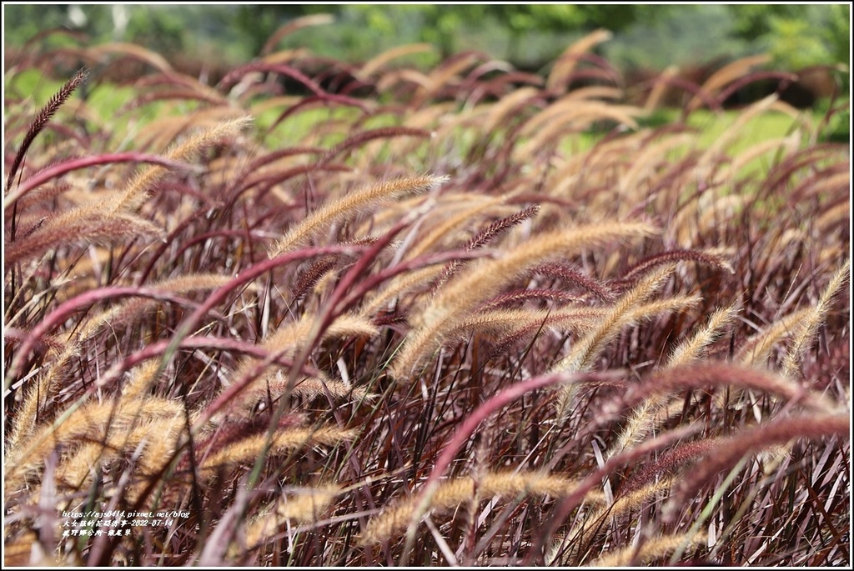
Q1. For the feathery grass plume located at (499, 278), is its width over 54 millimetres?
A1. No.

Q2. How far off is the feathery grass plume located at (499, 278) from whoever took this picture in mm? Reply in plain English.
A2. The camera is separated from the feathery grass plume located at (499, 278) by 995 millimetres.

